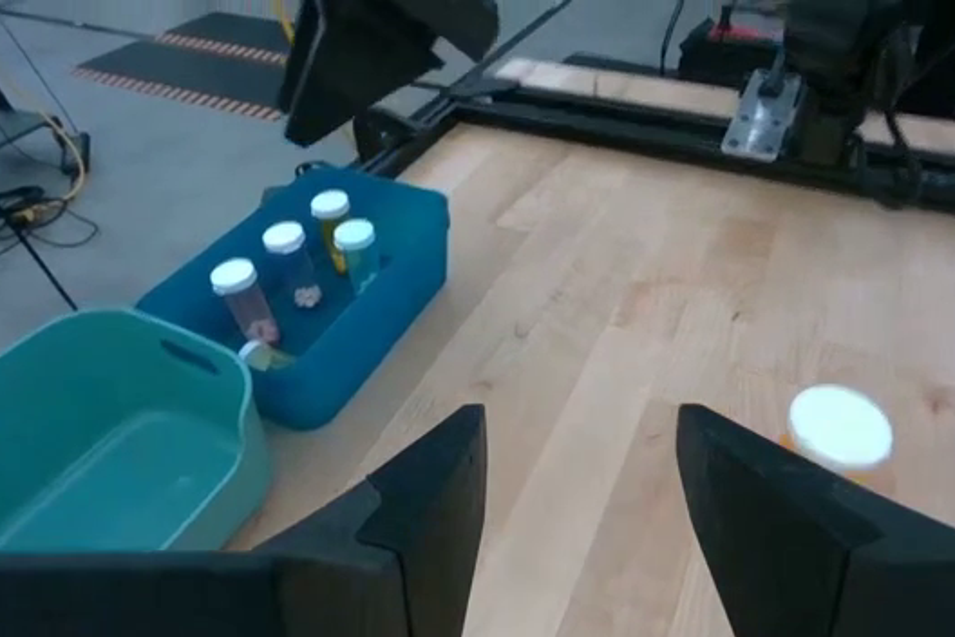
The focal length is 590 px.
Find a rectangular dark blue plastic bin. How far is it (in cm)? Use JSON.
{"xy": [339, 335], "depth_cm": 33.6}
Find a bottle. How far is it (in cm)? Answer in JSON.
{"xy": [283, 237], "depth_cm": 39.2}
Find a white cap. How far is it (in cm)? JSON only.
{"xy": [838, 424], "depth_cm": 27.0}
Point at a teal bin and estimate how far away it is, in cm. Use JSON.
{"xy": [111, 460], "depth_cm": 34.1}
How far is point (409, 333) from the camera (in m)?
0.414
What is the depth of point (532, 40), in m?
3.021
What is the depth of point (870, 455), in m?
0.258
